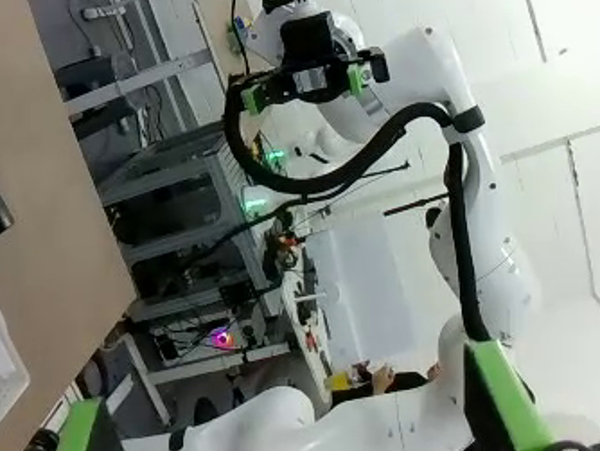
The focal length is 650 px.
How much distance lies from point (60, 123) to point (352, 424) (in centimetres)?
64.9

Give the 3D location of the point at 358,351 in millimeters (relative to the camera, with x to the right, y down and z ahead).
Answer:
(248, 531, 2719)

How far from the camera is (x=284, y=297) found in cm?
264.4

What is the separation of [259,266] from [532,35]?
2.39m

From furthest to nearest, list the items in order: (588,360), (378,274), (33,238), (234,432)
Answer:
(588,360) → (378,274) → (234,432) → (33,238)

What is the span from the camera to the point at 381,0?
150.05 inches

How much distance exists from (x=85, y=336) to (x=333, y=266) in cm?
184.3

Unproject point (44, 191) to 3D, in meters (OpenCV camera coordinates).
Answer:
(-0.374, -0.048, 0.905)

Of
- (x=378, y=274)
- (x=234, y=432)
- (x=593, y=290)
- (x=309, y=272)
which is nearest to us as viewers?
(x=234, y=432)

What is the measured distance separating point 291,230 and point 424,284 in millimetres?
1404

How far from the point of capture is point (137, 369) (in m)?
2.87

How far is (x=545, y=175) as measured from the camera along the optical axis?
4098 millimetres

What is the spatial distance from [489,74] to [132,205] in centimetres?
239.2

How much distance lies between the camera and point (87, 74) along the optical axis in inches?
98.44

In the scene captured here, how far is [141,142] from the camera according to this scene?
347.7cm

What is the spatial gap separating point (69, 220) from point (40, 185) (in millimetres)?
82

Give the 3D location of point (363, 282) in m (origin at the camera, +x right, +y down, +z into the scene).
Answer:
(0.260, 0.235, 2.650)

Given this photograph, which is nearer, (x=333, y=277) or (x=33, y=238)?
(x=33, y=238)

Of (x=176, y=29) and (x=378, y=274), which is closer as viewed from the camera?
(x=378, y=274)

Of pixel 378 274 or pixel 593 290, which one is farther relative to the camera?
pixel 593 290

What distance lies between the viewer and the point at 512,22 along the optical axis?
3.77 metres

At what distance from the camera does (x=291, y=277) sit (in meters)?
2.77

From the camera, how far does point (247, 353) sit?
2838 millimetres
